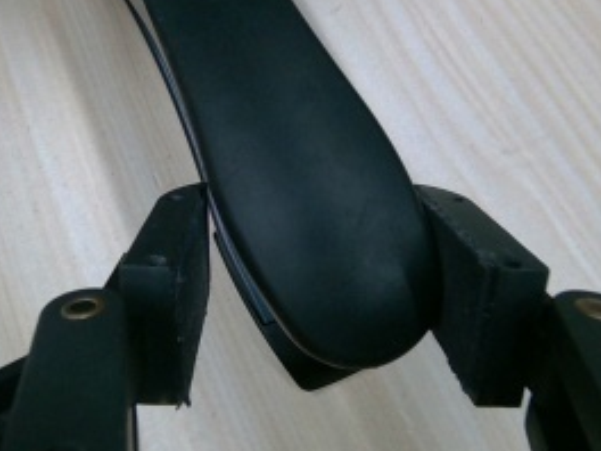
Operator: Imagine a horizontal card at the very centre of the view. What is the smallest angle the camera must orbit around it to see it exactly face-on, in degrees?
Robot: 12°
